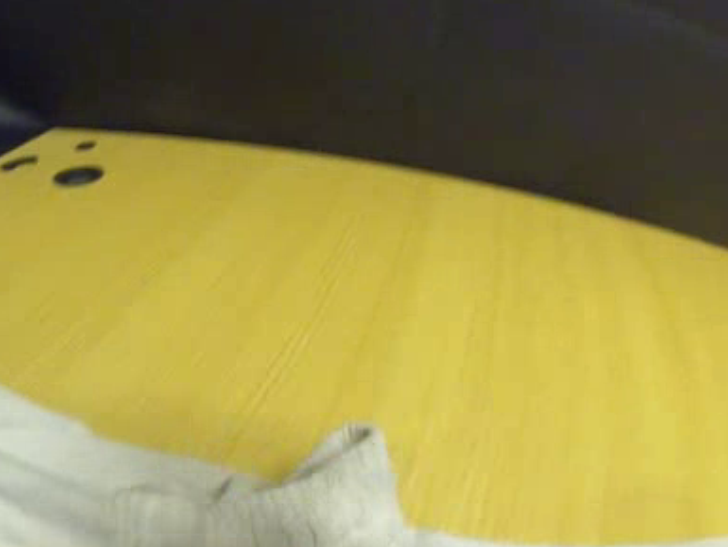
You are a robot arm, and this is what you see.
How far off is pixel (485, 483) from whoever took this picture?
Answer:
29.1 cm.
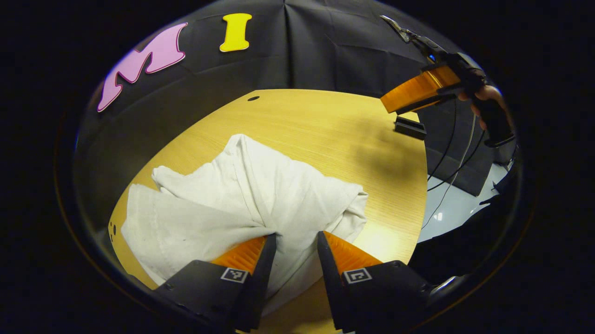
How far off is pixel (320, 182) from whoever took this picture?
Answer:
16.9 cm.
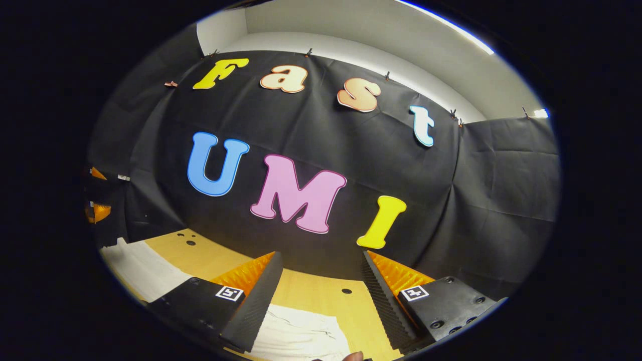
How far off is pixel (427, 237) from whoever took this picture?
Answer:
75.0 cm.
